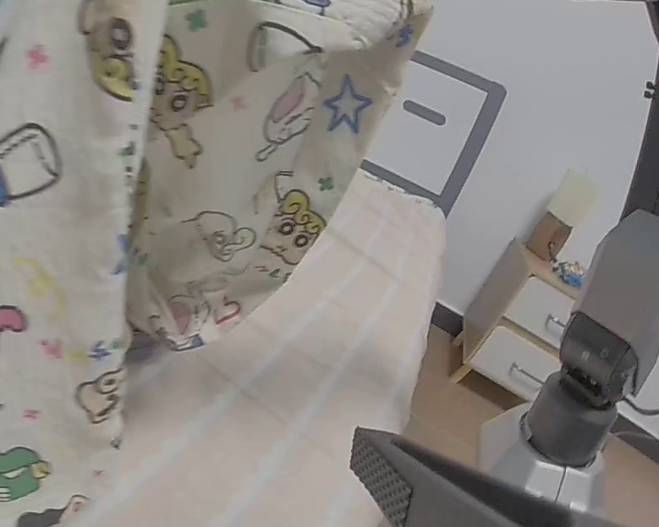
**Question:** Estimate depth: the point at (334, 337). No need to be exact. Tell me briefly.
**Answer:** Looks like 648 millimetres.

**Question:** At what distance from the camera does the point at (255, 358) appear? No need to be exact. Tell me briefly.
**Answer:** Depth: 529 millimetres.

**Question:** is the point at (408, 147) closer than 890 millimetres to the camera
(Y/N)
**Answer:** N.

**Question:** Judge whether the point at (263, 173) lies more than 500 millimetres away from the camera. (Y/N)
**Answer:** N.

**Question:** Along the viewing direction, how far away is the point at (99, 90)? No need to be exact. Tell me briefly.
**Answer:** Close to 118 millimetres.

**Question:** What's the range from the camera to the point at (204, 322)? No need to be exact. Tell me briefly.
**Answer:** Roughly 291 millimetres.

